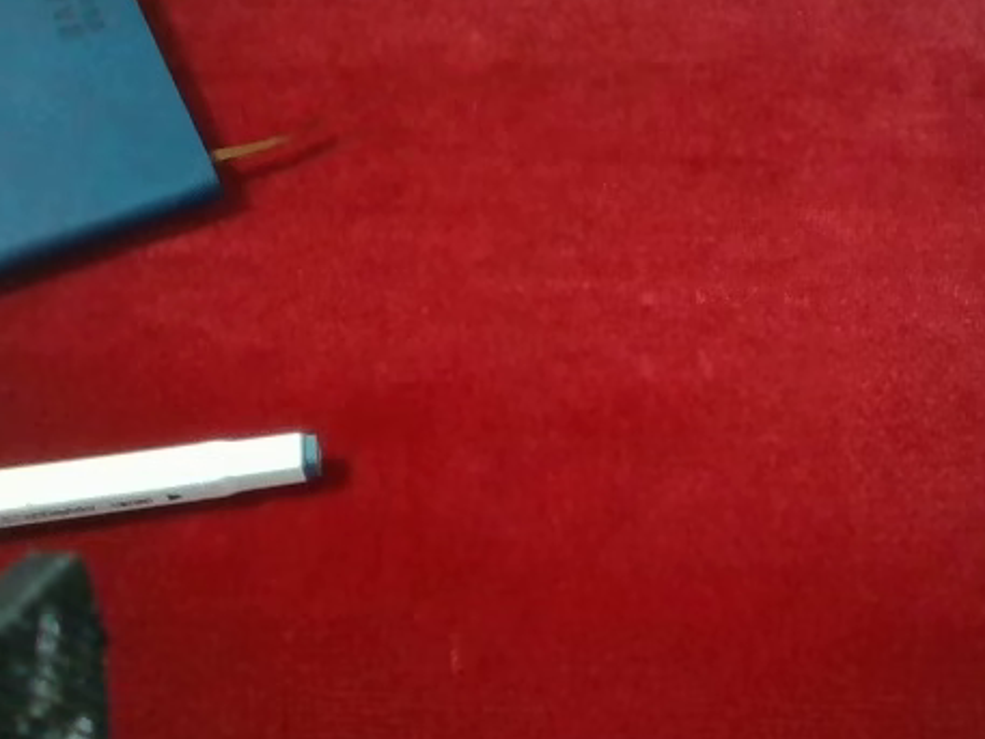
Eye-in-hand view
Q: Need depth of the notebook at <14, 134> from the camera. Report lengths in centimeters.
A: 50
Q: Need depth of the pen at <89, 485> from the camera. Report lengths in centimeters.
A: 40
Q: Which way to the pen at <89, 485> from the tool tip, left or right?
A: left
